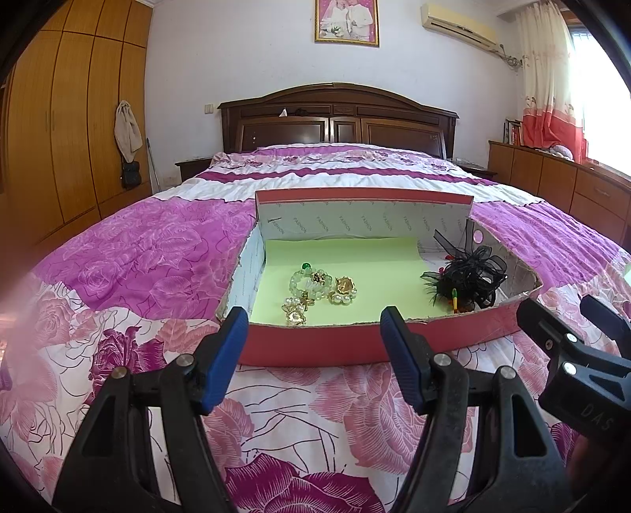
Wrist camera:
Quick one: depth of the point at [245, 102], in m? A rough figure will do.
roughly 1.67 m
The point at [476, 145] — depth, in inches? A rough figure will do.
roughly 70 in
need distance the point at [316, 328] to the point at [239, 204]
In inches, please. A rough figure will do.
roughly 17 in
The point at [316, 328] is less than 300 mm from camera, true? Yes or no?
yes
